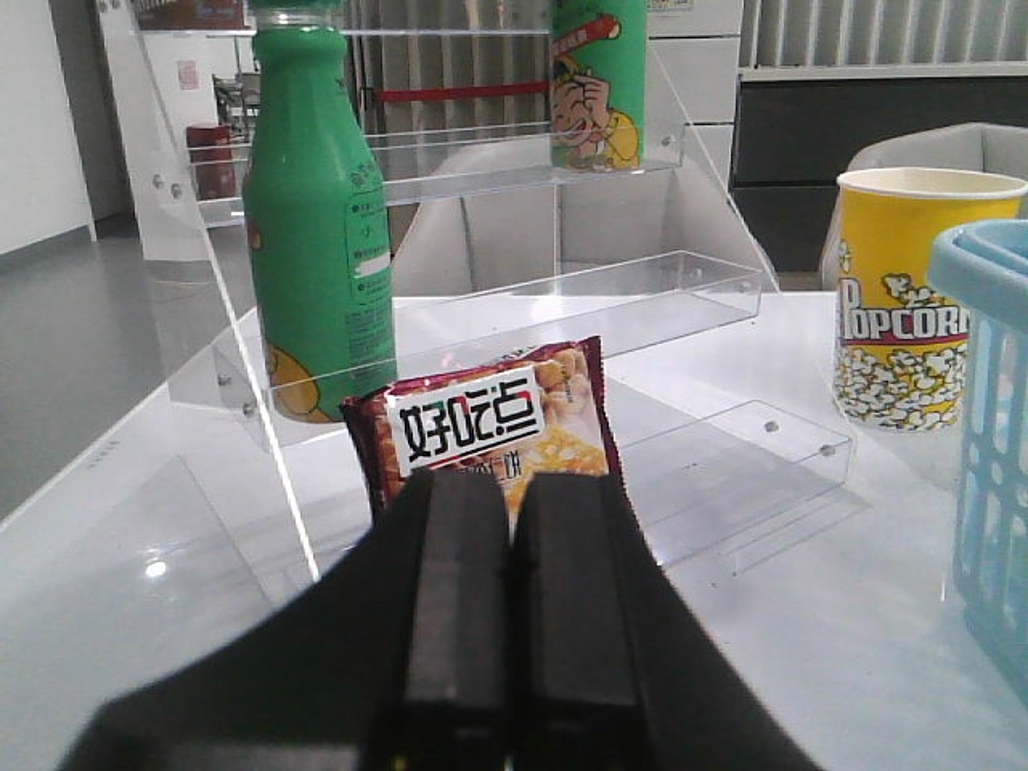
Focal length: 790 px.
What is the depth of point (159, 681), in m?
0.07
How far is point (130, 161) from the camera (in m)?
0.51
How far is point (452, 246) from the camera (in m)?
1.02
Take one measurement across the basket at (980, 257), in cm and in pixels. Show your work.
True size ≈ 19.5 cm
Edges: (978, 222), (978, 638)
Size in pixels = 638 - 222 = 416 px
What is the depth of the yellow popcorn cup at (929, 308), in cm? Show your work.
True size ≈ 19.5 cm
Edges: (928, 430), (932, 169)
Size in pixels = √((932 - 928)² + (430 - 169)²) = 261 px
Distance = focal length × true size / size in pixels = 790 × 19.5 / 261 = 59.0 cm
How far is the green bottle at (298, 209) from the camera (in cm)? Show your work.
True size ≈ 6.2 cm
Edges: (246, 216), (382, 200)
Size in pixels = √((382 - 246)² + (216 - 200)²) = 137 px
Distance = focal length × true size / size in pixels = 790 × 6.2 / 137 = 35.8 cm
